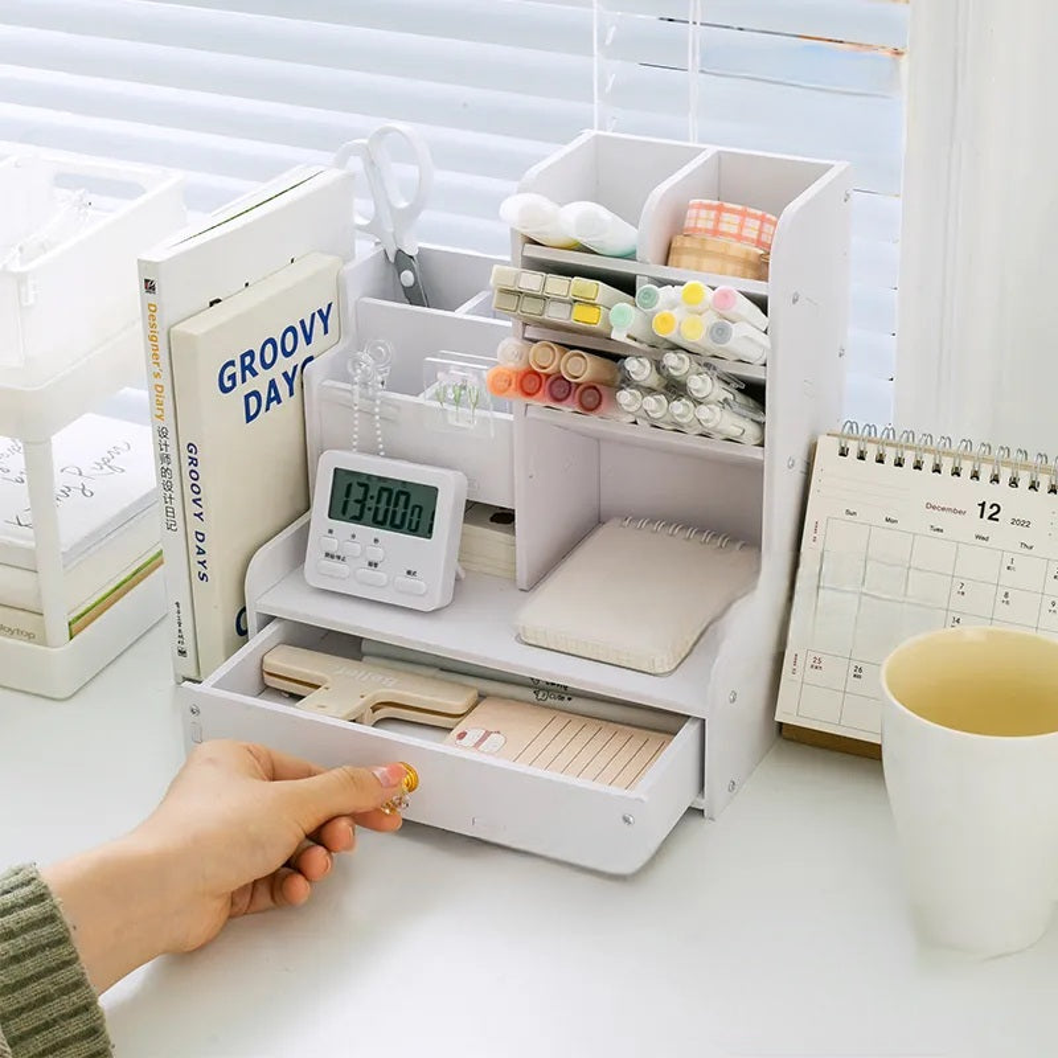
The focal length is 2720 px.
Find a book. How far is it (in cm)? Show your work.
Pixel: (195, 290)
Opposite edges: (179, 679), (282, 175)
Apparent span = √((282 − 179)² + (679 − 175)²) = 514 px
True span ≈ 25.9 cm
Distance from the camera = focal length × true span ÷ apparent span = 2720 × 25.9 ÷ 514 = 137.1 cm
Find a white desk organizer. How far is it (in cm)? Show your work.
Pixel: (573, 504)
Opposite edges: (409, 816), (769, 155)
Apparent span = √((769 − 409)² + (816 − 155)²) = 753 px
True span ≈ 36.8 cm
Distance from the camera = focal length × true span ÷ apparent span = 2720 × 36.8 ÷ 753 = 132.9 cm
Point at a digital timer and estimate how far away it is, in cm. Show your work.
Pixel: (385, 529)
Opposite edges: (314, 493), (455, 565)
Apparent span = √((455 − 314)² + (565 − 493)²) = 158 px
True span ≈ 8.0 cm
Distance from the camera = focal length × true span ÷ apparent span = 2720 × 8.0 ÷ 158 = 137.7 cm
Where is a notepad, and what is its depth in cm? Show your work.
Pixel: (639, 593)
Opposite edges: (517, 627), (758, 558)
Apparent span = √((758 − 517)² + (627 − 558)²) = 251 px
True span ≈ 12.5 cm
Distance from the camera = focal length × true span ÷ apparent span = 2720 × 12.5 ÷ 251 = 135.5 cm
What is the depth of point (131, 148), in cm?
171.5
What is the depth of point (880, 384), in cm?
147.1
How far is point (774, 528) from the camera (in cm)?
130.9
